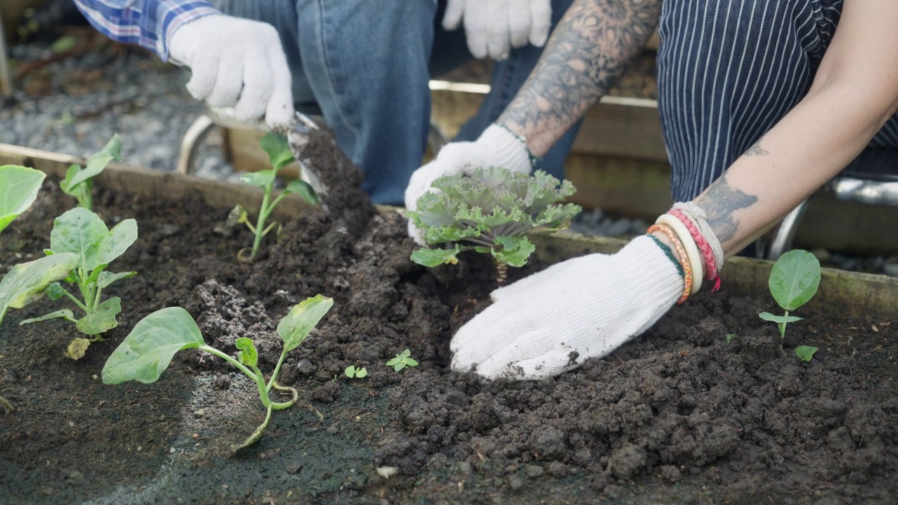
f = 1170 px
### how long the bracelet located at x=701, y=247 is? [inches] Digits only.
2.9

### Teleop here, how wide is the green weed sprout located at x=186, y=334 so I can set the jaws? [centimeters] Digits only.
14.1

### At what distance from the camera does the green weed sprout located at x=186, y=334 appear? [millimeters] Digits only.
856

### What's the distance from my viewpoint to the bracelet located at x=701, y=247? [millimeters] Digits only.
949

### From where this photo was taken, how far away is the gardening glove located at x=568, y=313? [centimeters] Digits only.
94.6

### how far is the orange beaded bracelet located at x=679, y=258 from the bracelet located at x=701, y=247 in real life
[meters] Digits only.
0.020

